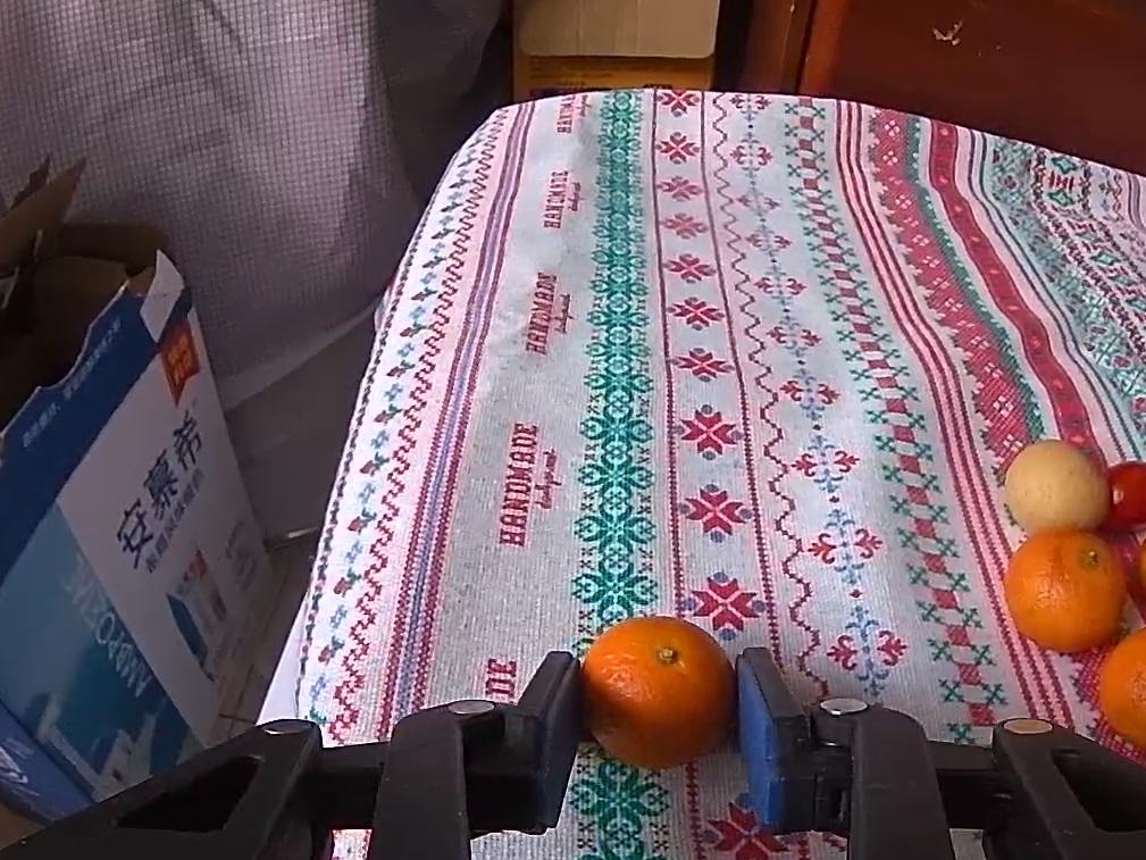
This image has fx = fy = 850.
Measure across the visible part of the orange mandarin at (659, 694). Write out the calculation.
Physical size ≈ 2.8 cm
Endpoints: (650, 617), (669, 768)
Apparent size = √((669 - 650)² + (768 - 617)²) = 152 px
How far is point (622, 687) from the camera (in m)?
0.143
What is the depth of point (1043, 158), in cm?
37.3
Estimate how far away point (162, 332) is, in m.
0.370
